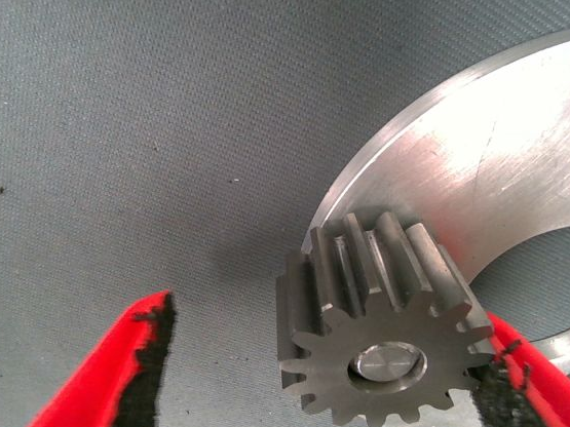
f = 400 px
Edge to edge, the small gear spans 4 centimetres.
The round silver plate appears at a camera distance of 9 centimetres.
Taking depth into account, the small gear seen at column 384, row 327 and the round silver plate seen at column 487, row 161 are 4 centimetres apart.
